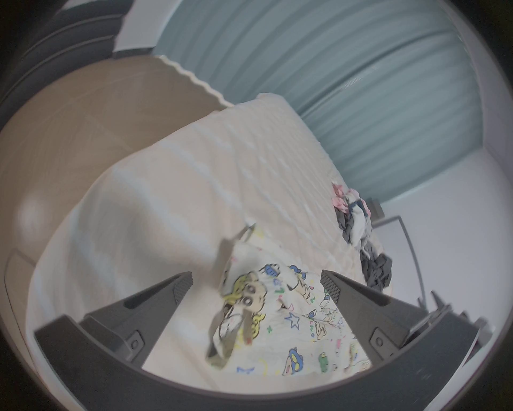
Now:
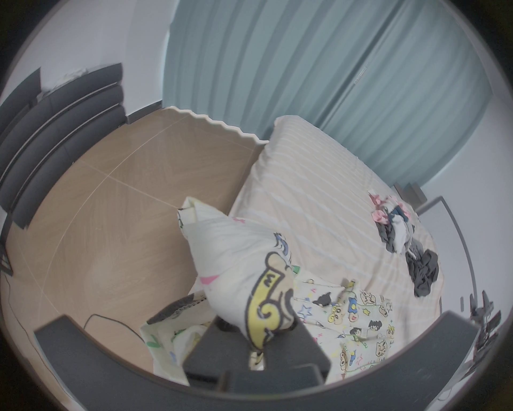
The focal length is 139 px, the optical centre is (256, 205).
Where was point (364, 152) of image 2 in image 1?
[336, 154]
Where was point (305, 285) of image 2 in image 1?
[236, 223]
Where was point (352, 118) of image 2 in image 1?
[334, 118]
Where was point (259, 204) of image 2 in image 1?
[205, 122]
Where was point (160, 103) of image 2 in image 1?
[151, 50]
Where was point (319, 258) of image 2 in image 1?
[264, 201]
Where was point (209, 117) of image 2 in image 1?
[195, 75]
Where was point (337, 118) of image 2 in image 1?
[320, 114]
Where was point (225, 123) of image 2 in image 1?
[209, 85]
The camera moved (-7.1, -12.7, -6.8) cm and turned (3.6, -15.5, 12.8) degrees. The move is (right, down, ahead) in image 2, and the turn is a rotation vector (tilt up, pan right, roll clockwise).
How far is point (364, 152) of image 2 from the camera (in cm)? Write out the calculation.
Match in image 1: (336, 154)
Lens distortion: too large to triangulate
Depth ~ 116.3 cm
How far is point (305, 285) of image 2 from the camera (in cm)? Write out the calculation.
Match in image 1: (236, 223)
Lens distortion: too large to triangulate
Depth ~ 24.9 cm
